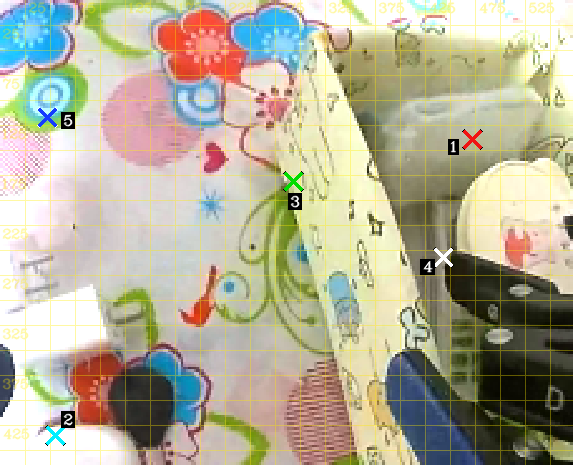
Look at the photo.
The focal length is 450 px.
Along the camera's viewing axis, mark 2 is 17.2 cm out.
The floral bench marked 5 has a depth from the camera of 23.5 cm.
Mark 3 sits 21.8 cm from the camera.
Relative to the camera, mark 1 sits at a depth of 18.9 cm.
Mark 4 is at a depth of 21.0 cm.
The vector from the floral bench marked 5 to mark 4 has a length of 23.4 cm.
